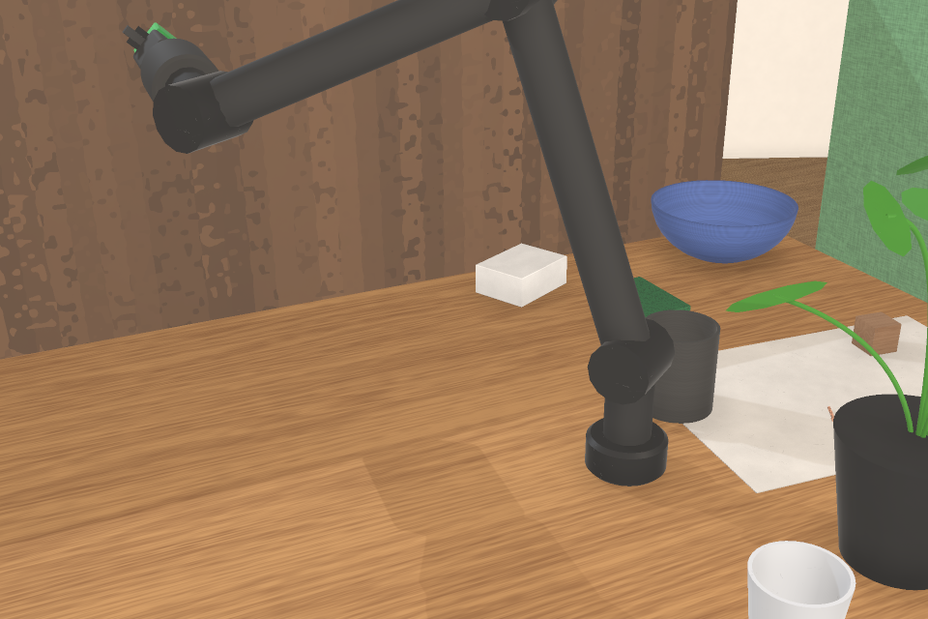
### What's the z-distance of the box located at (521, 275) from the camera (inches)?
50.9 inches

### Now determine: the block located at (877, 333) or the bowl located at (723, 211), which is farther from the camera?
The bowl

### So how far away from us is the mug located at (688, 368) in this picture (inches)?
40.0 inches

### From where this photo was taken, how far away is point (774, 241) (inches)?
54.2 inches

### Which lies at the greater depth: point (733, 416) or point (596, 230)?
Point (733, 416)

### depth from camera for point (860, 501)
I need it in inches.
31.5 inches

